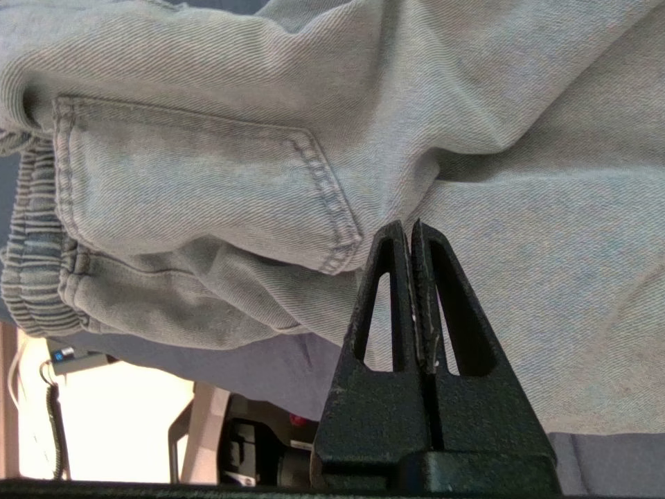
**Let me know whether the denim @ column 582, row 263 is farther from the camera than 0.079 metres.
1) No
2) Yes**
2

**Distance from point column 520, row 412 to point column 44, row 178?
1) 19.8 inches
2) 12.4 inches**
2

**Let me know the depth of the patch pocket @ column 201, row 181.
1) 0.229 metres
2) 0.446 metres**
1

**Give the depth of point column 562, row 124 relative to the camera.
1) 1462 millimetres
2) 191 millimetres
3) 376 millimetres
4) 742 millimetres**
2

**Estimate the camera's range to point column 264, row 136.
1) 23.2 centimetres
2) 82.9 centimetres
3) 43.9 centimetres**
1

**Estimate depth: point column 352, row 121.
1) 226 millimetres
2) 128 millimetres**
1

